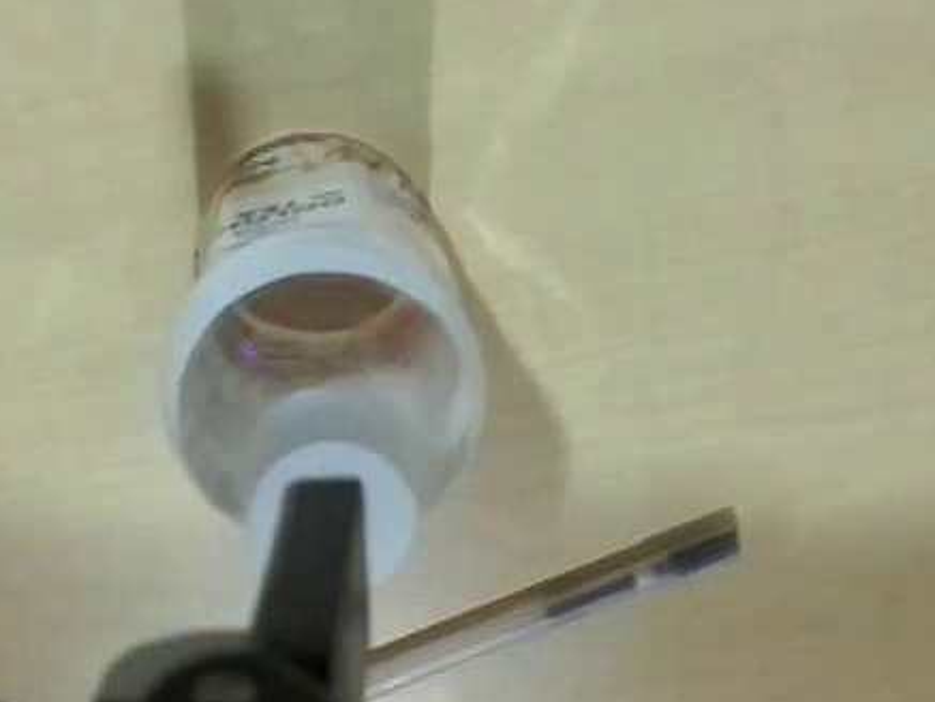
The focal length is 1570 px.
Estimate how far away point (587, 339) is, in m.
0.49
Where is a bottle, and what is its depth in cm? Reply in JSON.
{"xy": [319, 367], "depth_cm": 29.7}
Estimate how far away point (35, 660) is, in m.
0.50
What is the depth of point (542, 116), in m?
0.46
